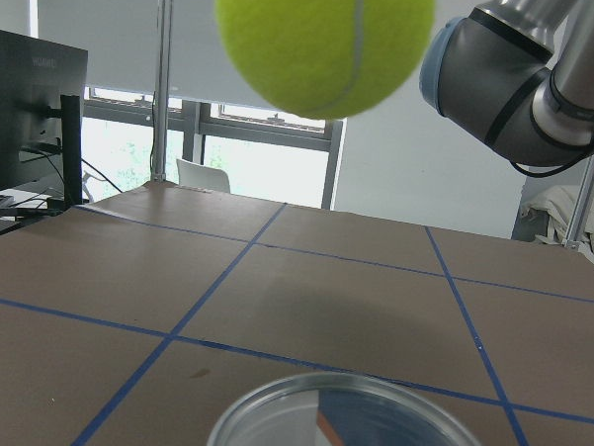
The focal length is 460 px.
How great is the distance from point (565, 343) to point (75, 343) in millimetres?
679

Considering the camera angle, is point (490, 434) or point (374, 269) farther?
point (374, 269)

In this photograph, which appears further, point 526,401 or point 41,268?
point 41,268

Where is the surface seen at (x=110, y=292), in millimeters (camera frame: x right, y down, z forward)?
(-263, 97, 647)

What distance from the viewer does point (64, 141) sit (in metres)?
1.064

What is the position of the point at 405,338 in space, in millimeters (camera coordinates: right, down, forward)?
(151, 161, 634)

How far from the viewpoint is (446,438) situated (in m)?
0.440

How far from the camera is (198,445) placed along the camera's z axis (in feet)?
1.306

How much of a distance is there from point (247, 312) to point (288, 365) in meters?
0.133

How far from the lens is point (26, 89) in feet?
3.158

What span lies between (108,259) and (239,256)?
0.226 meters

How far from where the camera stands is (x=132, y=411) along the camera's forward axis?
0.427m

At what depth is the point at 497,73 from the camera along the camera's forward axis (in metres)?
0.455

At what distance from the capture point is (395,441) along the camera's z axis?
0.426 meters

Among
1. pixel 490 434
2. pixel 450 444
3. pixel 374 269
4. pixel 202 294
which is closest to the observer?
pixel 450 444

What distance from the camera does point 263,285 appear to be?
29.33 inches

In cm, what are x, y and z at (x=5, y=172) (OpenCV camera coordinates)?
(-59.3, -10.3, 93.5)

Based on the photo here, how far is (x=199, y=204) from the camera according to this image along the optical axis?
116.6cm

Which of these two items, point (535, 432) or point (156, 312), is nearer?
point (535, 432)

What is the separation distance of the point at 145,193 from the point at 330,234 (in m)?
0.503

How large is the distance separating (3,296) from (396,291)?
0.590 m

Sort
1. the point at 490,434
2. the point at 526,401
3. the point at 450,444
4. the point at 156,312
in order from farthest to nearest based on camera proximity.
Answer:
1. the point at 156,312
2. the point at 526,401
3. the point at 490,434
4. the point at 450,444

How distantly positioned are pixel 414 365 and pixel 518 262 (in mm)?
613
